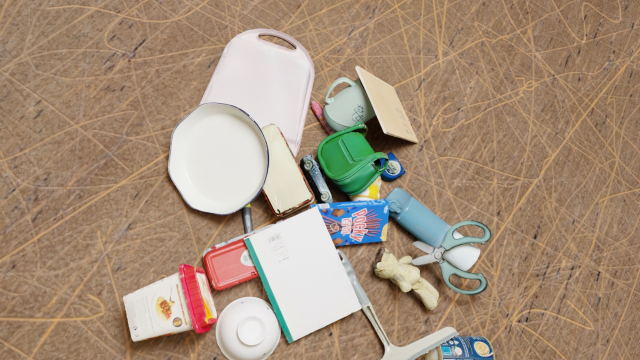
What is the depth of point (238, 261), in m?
0.838
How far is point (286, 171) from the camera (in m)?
0.847
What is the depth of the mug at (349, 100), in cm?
95.2
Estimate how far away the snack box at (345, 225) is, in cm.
90.4
